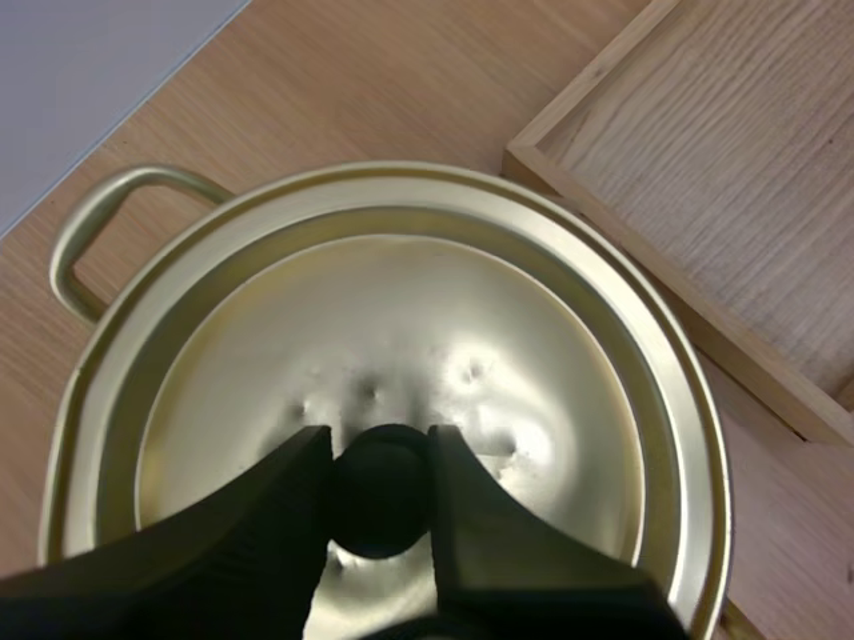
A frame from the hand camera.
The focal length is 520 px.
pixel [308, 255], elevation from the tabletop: 7.2 cm
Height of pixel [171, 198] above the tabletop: 0.0 cm
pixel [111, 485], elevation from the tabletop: 7.6 cm
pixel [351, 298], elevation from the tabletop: 7.1 cm
